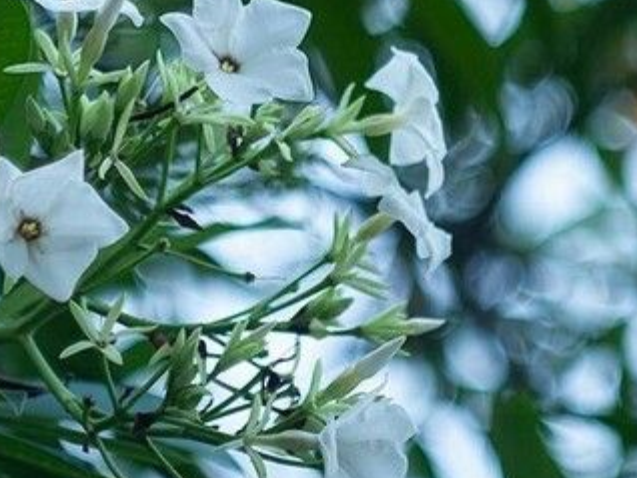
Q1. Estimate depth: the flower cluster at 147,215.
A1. The camera is 40.2 in from the flower cluster at 147,215.

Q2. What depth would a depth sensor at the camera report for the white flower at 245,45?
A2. I'd estimate 40.0 in.

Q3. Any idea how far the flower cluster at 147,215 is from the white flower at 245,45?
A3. Approximately 2.5 in.

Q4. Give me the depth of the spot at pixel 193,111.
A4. 39.6 in or so.

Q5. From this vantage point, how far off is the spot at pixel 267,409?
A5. 39.6 in, roughly.

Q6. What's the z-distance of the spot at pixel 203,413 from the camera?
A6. Its depth is about 39.7 in.

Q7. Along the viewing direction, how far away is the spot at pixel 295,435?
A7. 39.1 in or so.

